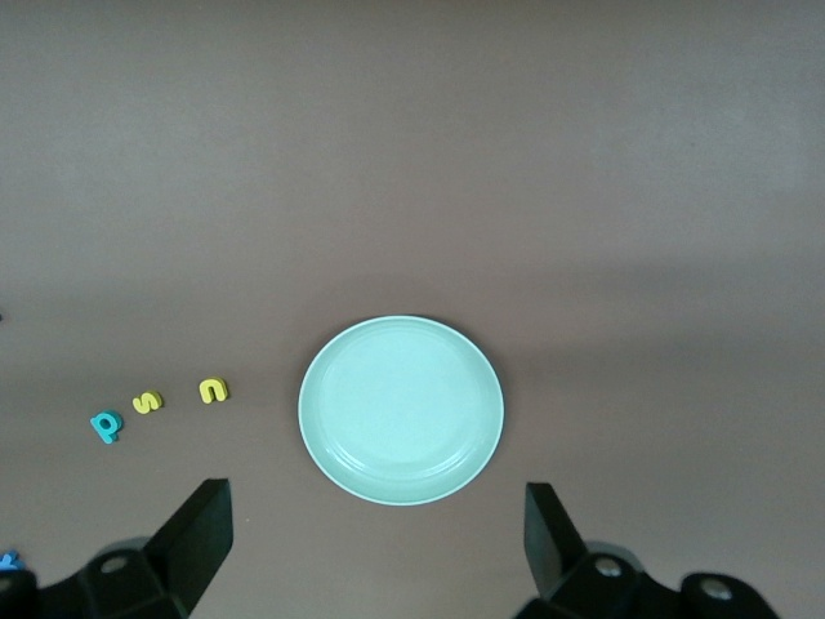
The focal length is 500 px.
Can I get the width of the round mint-green plate? Report lengths in cm. Tell me briefly.
About 19.8 centimetres across.
